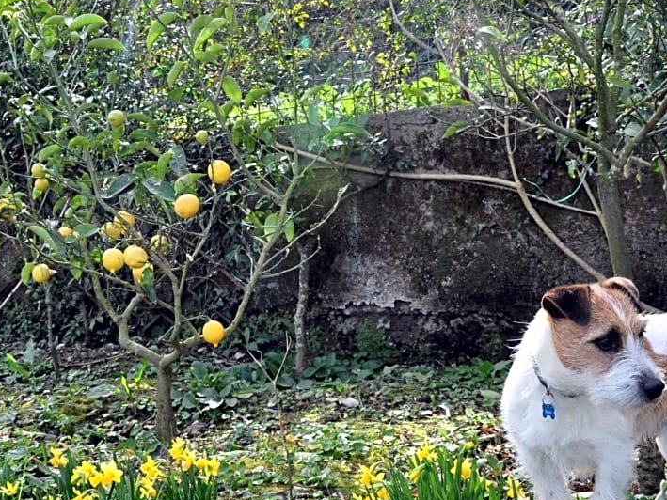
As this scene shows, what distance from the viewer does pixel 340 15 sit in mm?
7078

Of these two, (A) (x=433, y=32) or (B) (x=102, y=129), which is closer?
(B) (x=102, y=129)

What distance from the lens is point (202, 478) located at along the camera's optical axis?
3.45 metres

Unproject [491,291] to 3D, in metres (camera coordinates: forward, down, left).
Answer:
(6.54, 0.28, -1.06)

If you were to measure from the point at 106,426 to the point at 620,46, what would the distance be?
3.26 metres

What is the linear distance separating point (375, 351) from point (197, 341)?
2.15m

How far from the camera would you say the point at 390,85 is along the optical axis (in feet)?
22.9

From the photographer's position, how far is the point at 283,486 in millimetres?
4270

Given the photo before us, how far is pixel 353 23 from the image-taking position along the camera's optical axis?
6.98m

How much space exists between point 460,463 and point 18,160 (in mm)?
5238

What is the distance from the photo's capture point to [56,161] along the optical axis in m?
4.40

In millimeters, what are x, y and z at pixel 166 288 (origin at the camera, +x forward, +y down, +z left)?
(7325, 286, 1257)

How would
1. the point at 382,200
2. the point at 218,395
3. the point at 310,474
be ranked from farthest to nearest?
the point at 382,200 > the point at 218,395 > the point at 310,474

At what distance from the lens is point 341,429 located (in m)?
4.97

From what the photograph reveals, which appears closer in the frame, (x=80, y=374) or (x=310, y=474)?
(x=310, y=474)

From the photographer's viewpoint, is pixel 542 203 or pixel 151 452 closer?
pixel 151 452

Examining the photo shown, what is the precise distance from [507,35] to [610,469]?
1.82 m

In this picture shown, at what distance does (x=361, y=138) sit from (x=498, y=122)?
42.4 inches

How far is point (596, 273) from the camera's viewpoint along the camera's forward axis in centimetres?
564

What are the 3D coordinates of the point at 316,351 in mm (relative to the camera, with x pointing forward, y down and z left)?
(6749, 706, 117)

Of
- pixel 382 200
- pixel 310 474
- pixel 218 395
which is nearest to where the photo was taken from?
pixel 310 474

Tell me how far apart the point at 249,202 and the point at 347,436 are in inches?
98.4

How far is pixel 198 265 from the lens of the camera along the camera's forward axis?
23.9 ft
